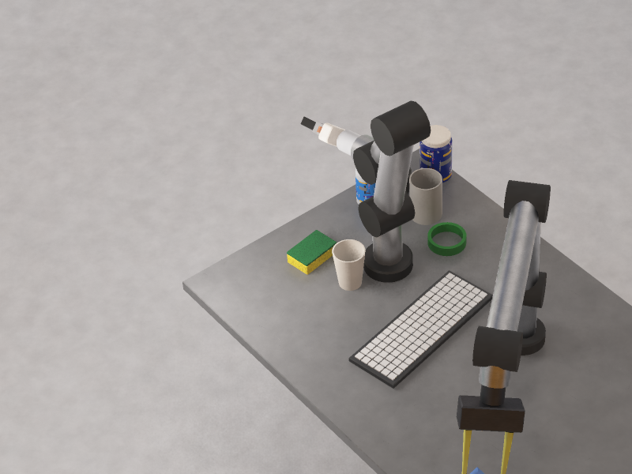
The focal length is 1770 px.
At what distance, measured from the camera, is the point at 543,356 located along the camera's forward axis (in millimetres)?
3946

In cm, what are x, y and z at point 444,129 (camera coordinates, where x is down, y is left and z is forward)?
(-26.1, -31.3, 432.1)

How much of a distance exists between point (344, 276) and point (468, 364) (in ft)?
1.200

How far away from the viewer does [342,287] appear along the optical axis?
162.41 inches

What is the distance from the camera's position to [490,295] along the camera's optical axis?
4.073m

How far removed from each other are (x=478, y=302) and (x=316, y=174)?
155.4 centimetres

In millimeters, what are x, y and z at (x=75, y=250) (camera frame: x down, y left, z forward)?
(39, 724, 5331)

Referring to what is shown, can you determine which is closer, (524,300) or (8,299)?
(524,300)

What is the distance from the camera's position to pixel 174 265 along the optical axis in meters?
5.263

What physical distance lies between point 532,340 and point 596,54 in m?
2.173

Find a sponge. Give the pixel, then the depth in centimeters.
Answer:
[311, 252], 417.4 centimeters

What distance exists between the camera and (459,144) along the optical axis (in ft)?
18.362

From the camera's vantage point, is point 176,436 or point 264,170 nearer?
point 176,436

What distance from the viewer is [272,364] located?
3.968 metres

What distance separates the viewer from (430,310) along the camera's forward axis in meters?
4.042

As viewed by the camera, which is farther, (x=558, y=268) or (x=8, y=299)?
(x=8, y=299)

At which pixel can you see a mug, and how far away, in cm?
(426, 195), 420.7 cm

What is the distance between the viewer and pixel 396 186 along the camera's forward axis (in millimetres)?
3927

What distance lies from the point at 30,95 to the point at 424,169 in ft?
6.740
